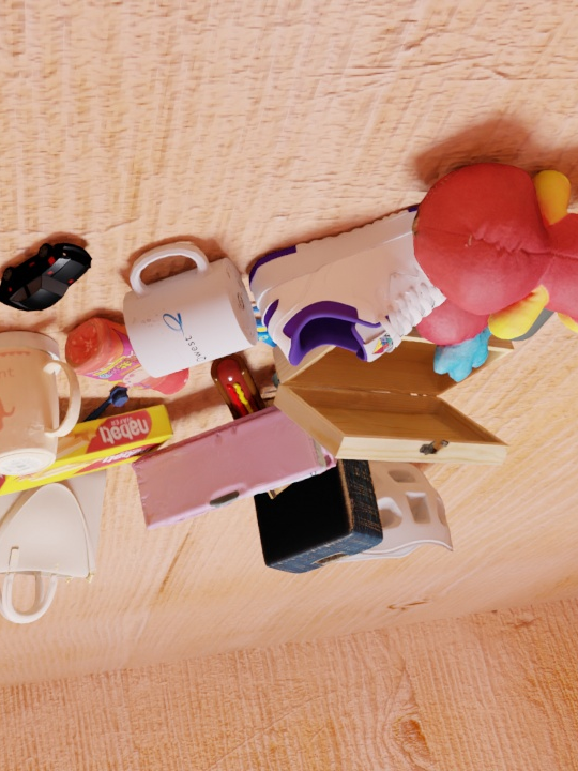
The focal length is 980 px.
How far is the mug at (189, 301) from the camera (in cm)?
87.9
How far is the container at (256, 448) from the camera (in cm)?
120.7
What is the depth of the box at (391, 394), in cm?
106.9
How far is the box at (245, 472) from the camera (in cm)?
111.7
